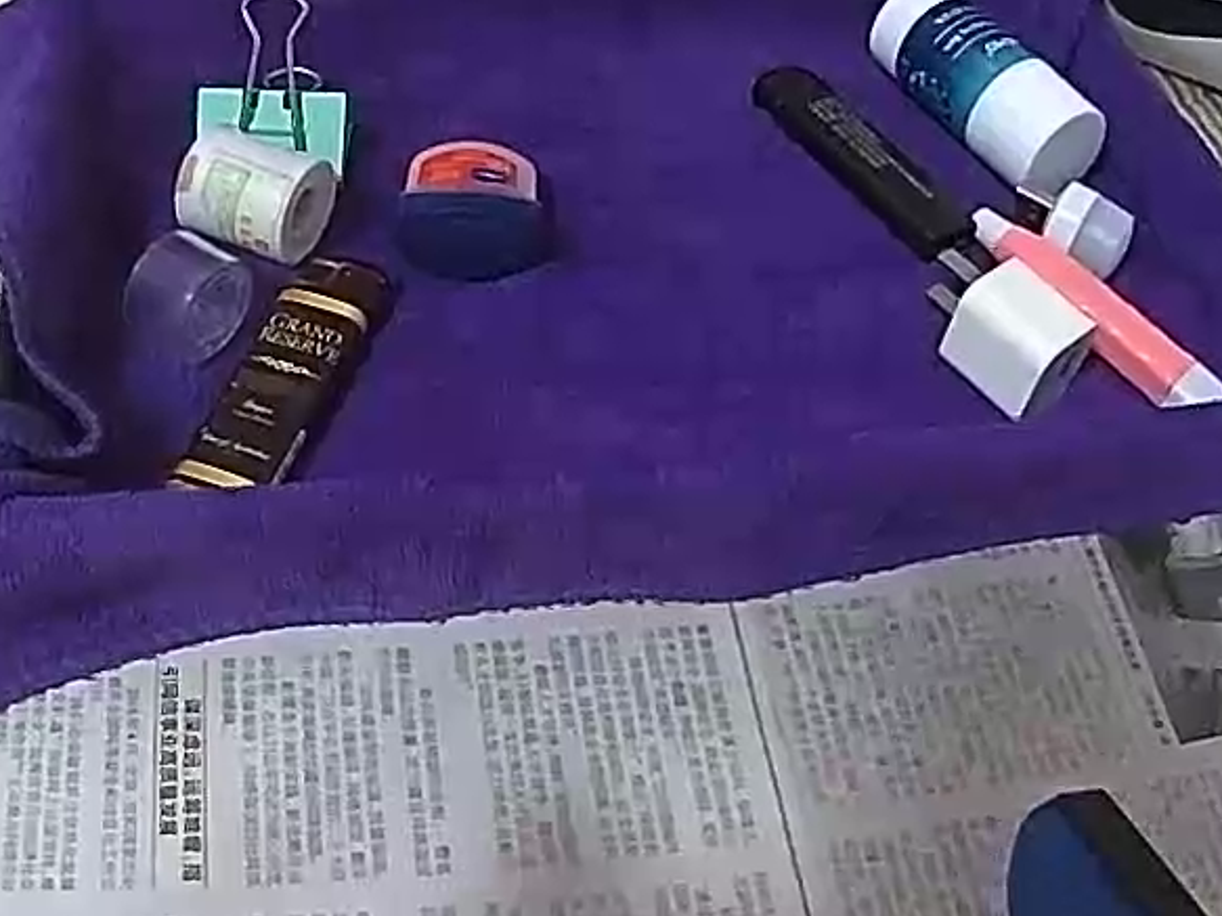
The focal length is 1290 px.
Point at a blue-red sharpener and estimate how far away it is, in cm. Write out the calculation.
Position in the image: (472, 206)
Endpoints: (397, 211), (550, 211)
Apparent span = 550 − 397 = 153 px
Actual span ≈ 3.9 cm
Depth = focal length × actual span / apparent span = 1290 × 3.9 / 153 = 32.9 cm
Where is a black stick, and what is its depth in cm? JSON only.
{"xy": [862, 160], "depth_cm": 34.9}
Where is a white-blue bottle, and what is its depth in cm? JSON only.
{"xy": [988, 80], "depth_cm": 34.8}
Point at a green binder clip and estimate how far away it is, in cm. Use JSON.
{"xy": [273, 110], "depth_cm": 34.1}
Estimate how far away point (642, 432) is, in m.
0.299
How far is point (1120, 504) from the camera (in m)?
0.283
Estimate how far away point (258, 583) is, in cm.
25.5
